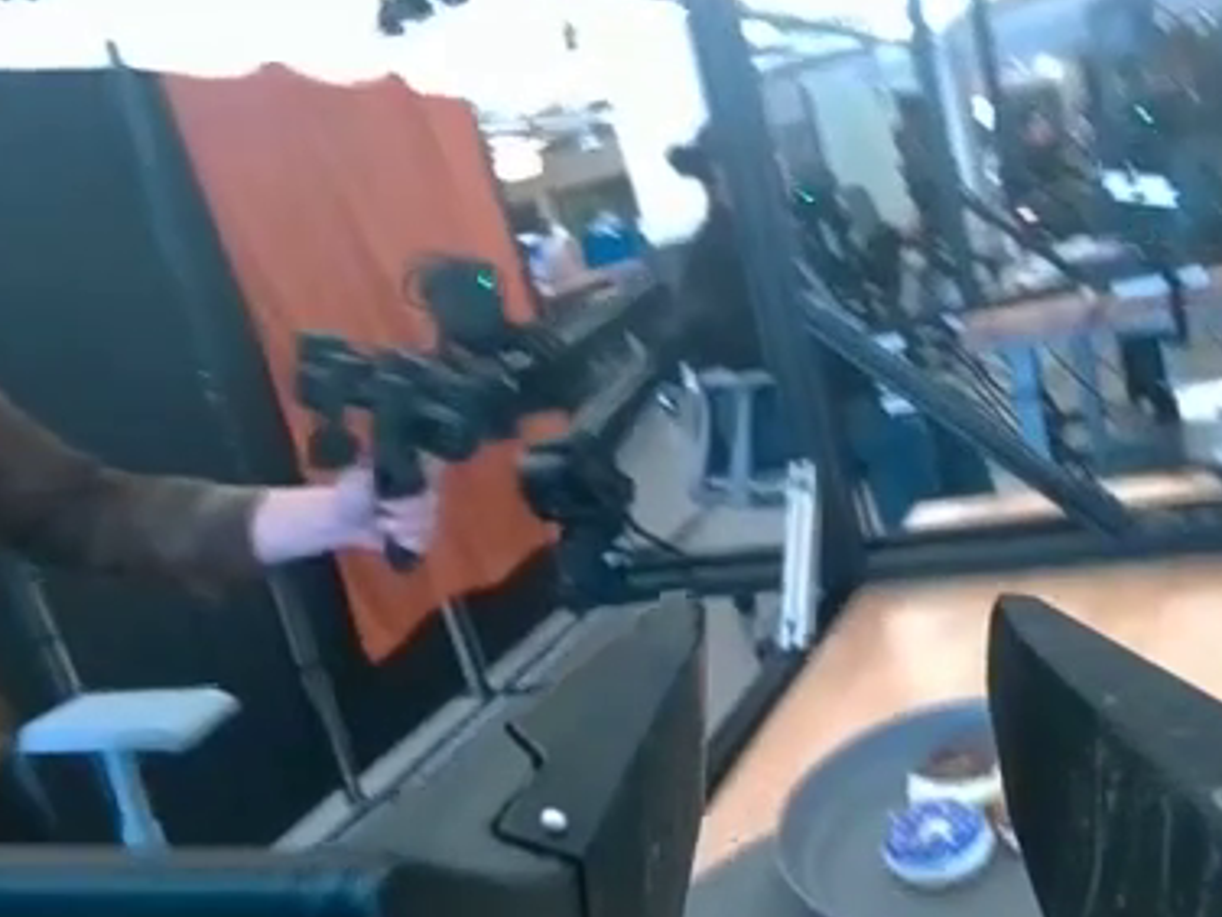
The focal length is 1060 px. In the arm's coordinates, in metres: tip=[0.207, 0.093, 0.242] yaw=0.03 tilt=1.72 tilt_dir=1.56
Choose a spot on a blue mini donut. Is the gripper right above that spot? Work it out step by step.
Blue mini donut: pixel (944, 843)
Going straight down, the gripper lands: below the image
Gap right in the image ≈ 0.028 m
Gap up in the image ≈ 0.327 m
Image right, in the arm's axes = (cos(yaw), sin(yaw)) = (cos(0.03), sin(0.03)) = (1.000, 0.030)
Image up, in the arm's axes = (-sin(yaw), cos(yaw)) = (-0.030, 1.000)
Move = gap right × image right + gap up × image up = 0.028 × (1.000, 0.030) + 0.327 × (-0.030, 1.000) = (0.018, 0.328) m
Goal = tip + move = (0.207, 0.093) + (0.018, 0.328) = (0.225, 0.421) m
Length of the move = √(0.018² + 0.328²) = 0.328 m
Lined up (within 0.02 m)? 0.328 ≥ 0.02, so no
